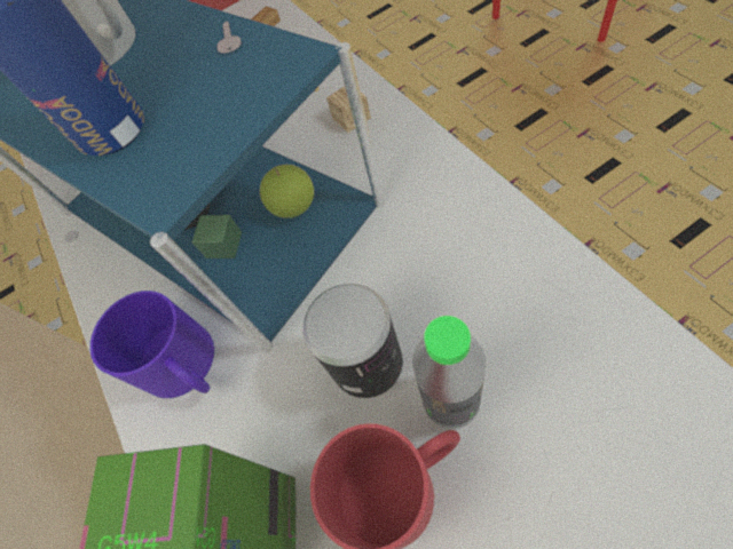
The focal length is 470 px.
depth reading for the key at column 229, row 42:
41.9 centimeters
nearer the camera, the mug at column 142, row 340 or point column 355, row 395:
Point column 355, row 395
proximity winner point column 1, row 289 vs the can at column 354, row 340:
The can at column 354, row 340
point column 108, row 350 depth value:
47.3 centimeters
point column 184, row 546 camera depth:
25.5 centimeters
